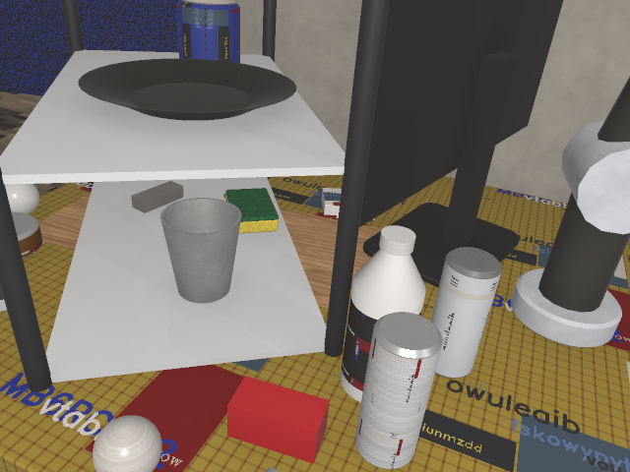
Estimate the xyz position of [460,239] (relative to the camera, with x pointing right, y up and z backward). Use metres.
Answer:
(0.207, -0.005, -0.741)

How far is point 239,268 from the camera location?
2.228 ft

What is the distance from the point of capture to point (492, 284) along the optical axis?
1.595 ft

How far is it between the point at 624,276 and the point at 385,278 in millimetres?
489

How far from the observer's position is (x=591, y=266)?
1.892ft

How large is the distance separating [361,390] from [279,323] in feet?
0.439

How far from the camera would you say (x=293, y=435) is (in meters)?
0.435

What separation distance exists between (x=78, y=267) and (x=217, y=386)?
269 millimetres

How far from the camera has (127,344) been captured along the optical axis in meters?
0.542

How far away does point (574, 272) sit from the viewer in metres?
0.588

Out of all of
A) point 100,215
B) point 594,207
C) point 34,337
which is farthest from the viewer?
point 100,215

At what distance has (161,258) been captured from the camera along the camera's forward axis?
68.7cm

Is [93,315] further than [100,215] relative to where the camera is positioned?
No

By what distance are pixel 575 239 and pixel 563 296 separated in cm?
7.3

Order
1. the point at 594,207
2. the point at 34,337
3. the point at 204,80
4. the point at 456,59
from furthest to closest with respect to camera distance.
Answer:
1. the point at 204,80
2. the point at 456,59
3. the point at 594,207
4. the point at 34,337

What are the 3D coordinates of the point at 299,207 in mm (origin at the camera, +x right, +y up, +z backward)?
(-25, 46, -861)

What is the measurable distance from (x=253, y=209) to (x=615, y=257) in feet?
1.542

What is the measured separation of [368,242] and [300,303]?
17.9cm

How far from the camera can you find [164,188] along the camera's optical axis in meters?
0.824

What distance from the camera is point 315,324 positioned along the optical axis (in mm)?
592

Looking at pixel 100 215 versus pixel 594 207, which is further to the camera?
pixel 100 215

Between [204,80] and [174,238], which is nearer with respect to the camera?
[174,238]

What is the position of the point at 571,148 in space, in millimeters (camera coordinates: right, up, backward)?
(288, 98, -584)
